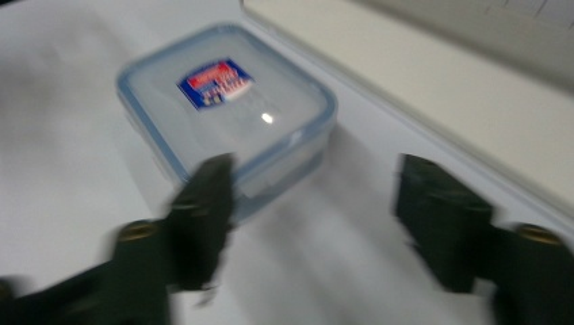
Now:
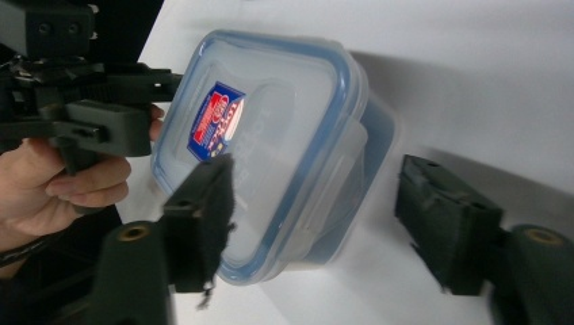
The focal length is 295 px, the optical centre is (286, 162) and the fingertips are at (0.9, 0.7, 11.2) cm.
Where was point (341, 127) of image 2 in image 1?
[318, 133]
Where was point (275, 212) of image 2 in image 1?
[250, 159]
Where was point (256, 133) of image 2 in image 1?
[255, 107]
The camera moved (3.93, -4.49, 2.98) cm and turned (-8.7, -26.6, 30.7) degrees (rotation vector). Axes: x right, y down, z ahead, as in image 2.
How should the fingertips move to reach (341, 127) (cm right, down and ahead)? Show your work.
In image 1: (318, 133)
Lens distortion: small
Without the rotation = (318, 133) rotated by (8.7, 26.6, -30.7) degrees = (433, 24)
Parallax in y = 24 - 127 = -103 px
Pixels from centre = 24 - 162 = -138 px
Depth = (focal length · move down - pixels from centre · move ahead) / parallax = (295 · (-4.49) - (-138) · 2.98) / (-103) = (-1324.55 - (-411.24)) / (-103) = -913.31 / (-103) = 8.9 cm
Right of the camera = (x - centre x) · depth / focal length = (341 - 286) · 8.9 / 295 = 1.7 cm
Down from the camera = (y - centre y) · depth / focal length = (127 - 162) · 8.9 / 295 = -1.1 cm
Offset = (right, down, depth) - fingertips = (1.7, -1.1, 8.9) - (0.9, 0.7, 11.2) = (0.8, -1.8, -2.3) cm
Between the fingers? no
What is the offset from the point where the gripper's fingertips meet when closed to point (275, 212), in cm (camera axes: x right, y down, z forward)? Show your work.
In image 1: (250, 159)
Lens distortion: small
Without the rotation = (250, 159) rotated by (8.7, 26.6, -30.7) degrees = (376, 96)
Parallax in y = 96 - 212 = -116 px
Pixels from centre = 96 - 162 = -66 px
Depth = (focal length · move down - pixels from centre · move ahead) / parallax = (295 · (-4.49) - (-66) · 2.98) / (-116) = (-1324.55 - (-196.68)) / (-116) = -1127.87 / (-116) = 9.7 cm
Right of the camera = (x - centre x) · depth / focal length = (275 - 286) · 9.7 / 295 = -0.4 cm
Down from the camera = (y - centre y) · depth / focal length = (212 - 162) · 9.7 / 295 = 1.6 cm
Offset = (right, down, depth) - fingertips = (-0.4, 1.6, 9.7) - (0.9, 0.7, 11.2) = (-1.3, 0.9, -1.5) cm
Between the fingers? yes
